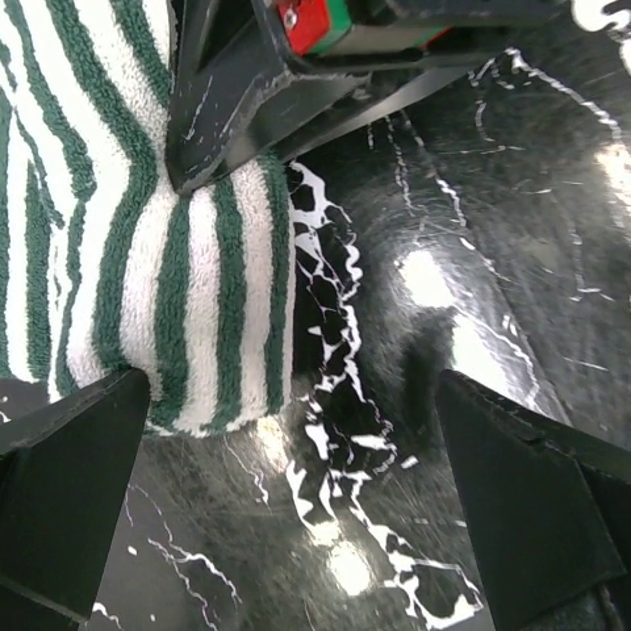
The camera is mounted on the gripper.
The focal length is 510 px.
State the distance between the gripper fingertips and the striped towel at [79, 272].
Estimated at 6.6 centimeters.

